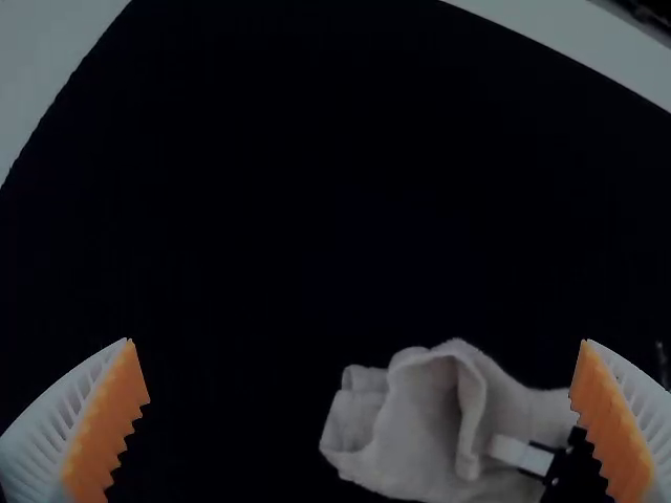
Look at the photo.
<question>Depth of pixel (x=45, y=109) from the viewer? Give it in millimetres.</question>
<answer>Around 425 millimetres.</answer>
<question>Depth reading at the towel @ (x=419, y=420)? Give it in millimetres.</question>
<answer>Around 356 millimetres.</answer>
<question>what is distance between pixel (x=376, y=397) and the towel @ (x=419, y=420)
Give it in millimetres.</question>
<answer>Around 32 millimetres.</answer>
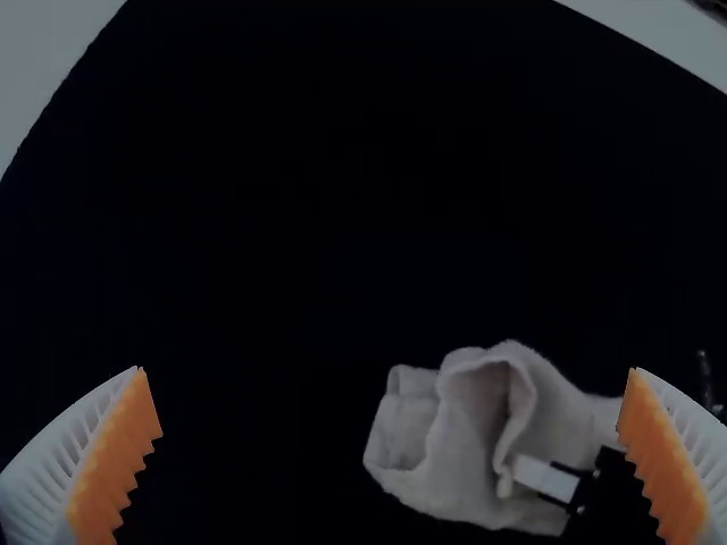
<question>Depth of the towel @ (x=465, y=436) from the viewer? Give it in millimetres.</question>
<answer>Around 338 millimetres.</answer>
<question>Depth reading at pixel (x=450, y=518)? Give it in millimetres.</question>
<answer>Around 339 millimetres.</answer>
<question>what is distance between the towel @ (x=465, y=436) and pixel (x=93, y=26)
Give it in millimetres.</question>
<answer>Around 454 millimetres.</answer>
